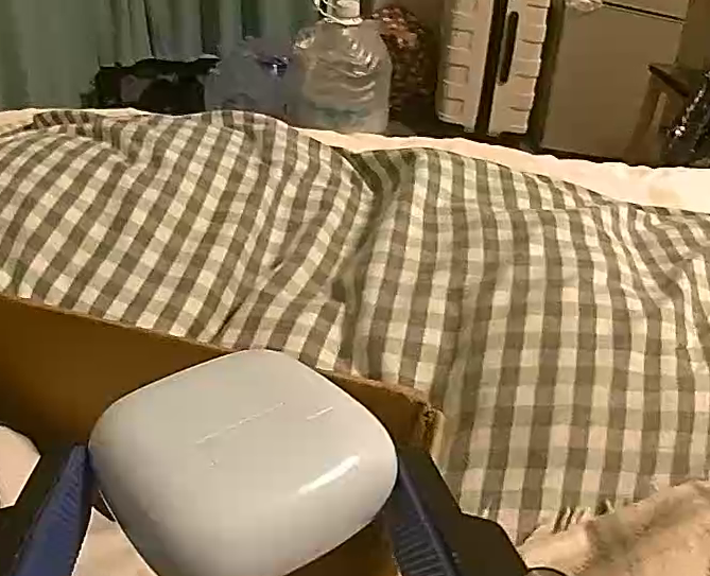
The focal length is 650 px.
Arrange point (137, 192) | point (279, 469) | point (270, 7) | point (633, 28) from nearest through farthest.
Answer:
point (279, 469) → point (137, 192) → point (633, 28) → point (270, 7)

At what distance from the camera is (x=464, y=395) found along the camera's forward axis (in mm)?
306

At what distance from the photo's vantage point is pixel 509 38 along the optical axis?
1686 millimetres

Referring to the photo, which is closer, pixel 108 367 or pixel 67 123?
pixel 108 367

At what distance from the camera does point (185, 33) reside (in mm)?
2138

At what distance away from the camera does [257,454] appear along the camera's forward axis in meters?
0.10

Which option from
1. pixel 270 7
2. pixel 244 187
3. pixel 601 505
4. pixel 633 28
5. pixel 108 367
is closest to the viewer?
pixel 108 367

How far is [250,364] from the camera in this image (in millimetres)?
119

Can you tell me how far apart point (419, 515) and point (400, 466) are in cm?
1.3

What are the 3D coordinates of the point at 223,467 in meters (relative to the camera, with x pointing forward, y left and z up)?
(0.102, 0.021, -0.029)

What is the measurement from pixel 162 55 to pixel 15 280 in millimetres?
2085

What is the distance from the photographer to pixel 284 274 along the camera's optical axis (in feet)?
1.24

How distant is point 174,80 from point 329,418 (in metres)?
2.13

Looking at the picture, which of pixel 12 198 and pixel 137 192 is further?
pixel 137 192

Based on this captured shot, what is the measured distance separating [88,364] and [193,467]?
144 millimetres

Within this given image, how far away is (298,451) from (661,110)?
1562 millimetres

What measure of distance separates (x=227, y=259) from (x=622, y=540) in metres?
0.27

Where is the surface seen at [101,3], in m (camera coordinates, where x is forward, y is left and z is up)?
(1.954, 0.829, 0.977)

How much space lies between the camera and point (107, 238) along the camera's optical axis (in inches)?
14.29

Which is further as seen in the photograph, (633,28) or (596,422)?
(633,28)

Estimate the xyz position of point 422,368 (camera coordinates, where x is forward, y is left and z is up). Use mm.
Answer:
(323, -34, -40)

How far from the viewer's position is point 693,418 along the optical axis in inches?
11.04

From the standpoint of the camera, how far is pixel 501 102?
1.82 m
